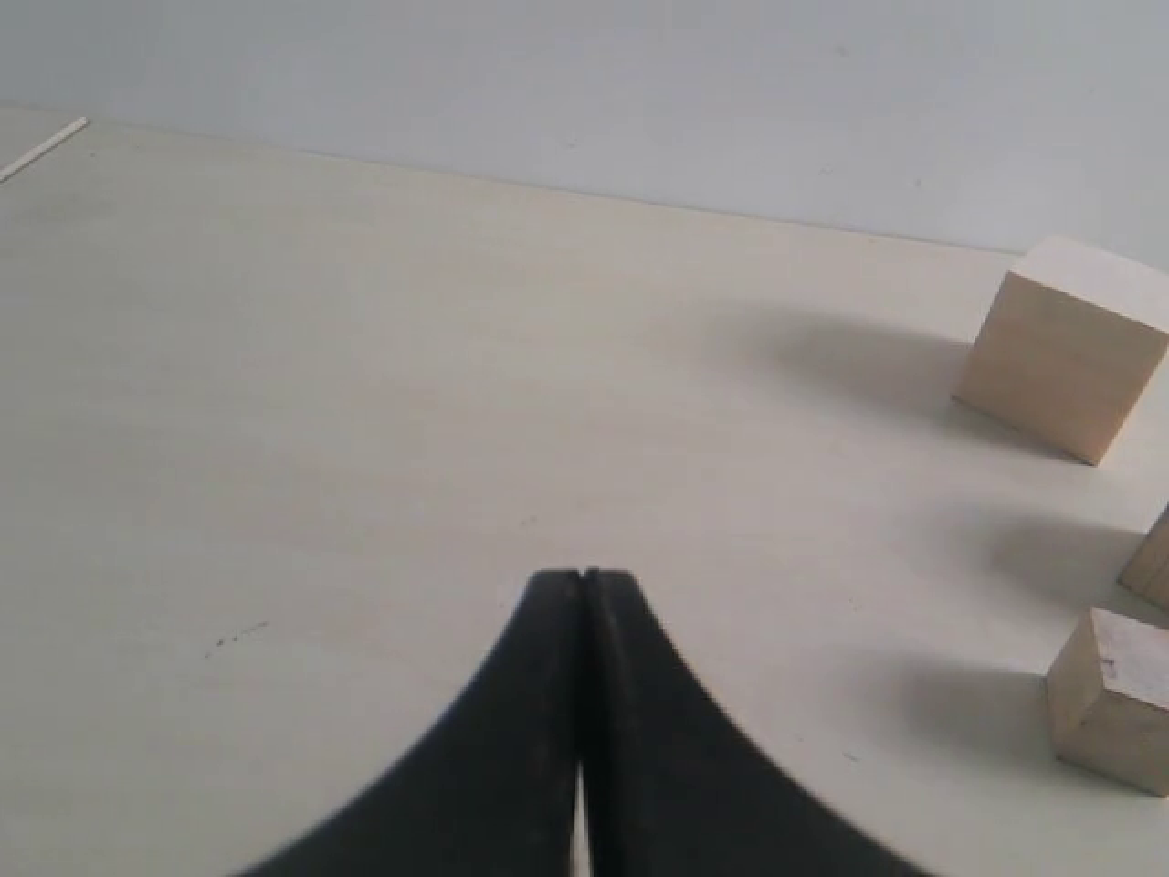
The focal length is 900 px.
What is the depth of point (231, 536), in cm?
35.8
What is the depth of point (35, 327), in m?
0.458
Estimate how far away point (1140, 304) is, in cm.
43.3
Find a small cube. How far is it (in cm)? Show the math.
Pixel: (1073, 338)
Edge pixels: (1028, 431), (1114, 256)
Apparent span = √((1114 - 1028)² + (431 - 256)²) = 195 px
True span ≈ 10.0 cm
Distance from the camera = focal length × true span / apparent span = 900 × 10.0 / 195 = 46.2 cm
